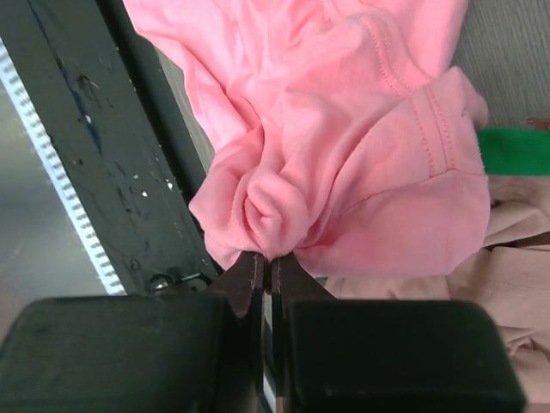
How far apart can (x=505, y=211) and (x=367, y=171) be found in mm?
69

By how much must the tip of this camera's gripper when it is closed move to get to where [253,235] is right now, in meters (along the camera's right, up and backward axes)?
(-0.006, 0.007, 0.028)

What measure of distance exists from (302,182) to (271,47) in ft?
0.493

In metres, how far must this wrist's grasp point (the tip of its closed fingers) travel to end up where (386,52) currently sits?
0.133

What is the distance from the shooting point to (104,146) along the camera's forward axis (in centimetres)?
31.5

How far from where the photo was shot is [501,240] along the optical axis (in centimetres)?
16.1

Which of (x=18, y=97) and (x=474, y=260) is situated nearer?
(x=474, y=260)

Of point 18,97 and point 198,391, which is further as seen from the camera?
point 18,97

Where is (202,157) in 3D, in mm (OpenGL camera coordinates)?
(-66, 43, -302)

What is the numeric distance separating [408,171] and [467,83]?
0.047 meters

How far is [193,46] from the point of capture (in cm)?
27.1

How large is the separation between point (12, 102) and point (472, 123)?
1.287 feet

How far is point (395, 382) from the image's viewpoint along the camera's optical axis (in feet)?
0.099

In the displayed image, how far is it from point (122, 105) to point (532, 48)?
32.9 cm

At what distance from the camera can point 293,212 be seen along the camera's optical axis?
0.398ft

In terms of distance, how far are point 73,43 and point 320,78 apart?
0.245 m

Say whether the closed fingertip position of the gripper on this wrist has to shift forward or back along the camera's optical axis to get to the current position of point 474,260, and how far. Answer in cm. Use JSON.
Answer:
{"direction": "forward", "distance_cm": 3.0}

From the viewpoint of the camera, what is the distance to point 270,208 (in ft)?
0.390

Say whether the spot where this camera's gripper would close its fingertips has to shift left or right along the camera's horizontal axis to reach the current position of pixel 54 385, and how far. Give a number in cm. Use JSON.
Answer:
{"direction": "left", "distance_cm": 1.7}

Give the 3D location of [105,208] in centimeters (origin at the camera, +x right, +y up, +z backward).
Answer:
(-16.7, -0.3, -32.8)

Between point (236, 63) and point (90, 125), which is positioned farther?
point (90, 125)

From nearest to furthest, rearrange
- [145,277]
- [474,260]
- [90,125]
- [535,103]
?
[474,260] → [535,103] → [90,125] → [145,277]

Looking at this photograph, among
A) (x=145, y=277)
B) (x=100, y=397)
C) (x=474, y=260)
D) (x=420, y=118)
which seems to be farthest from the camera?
(x=145, y=277)

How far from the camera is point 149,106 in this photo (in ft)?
1.003

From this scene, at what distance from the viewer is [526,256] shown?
0.542 feet

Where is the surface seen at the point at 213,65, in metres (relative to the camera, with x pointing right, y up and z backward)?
(-0.050, 0.112, -0.268)

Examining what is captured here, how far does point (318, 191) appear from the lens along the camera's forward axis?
5.24 inches
